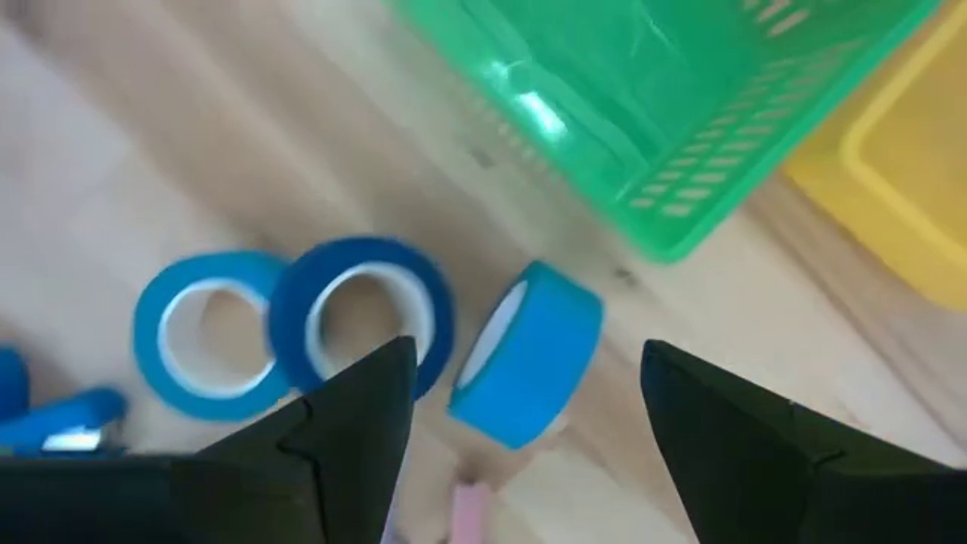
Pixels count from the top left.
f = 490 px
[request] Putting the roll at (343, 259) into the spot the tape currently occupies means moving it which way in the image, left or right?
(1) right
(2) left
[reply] 1
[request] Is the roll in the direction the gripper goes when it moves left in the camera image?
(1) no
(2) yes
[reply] 2
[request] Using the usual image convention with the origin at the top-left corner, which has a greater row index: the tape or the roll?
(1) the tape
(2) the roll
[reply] 1
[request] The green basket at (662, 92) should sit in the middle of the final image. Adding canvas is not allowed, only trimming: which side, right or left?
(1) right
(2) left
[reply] 2
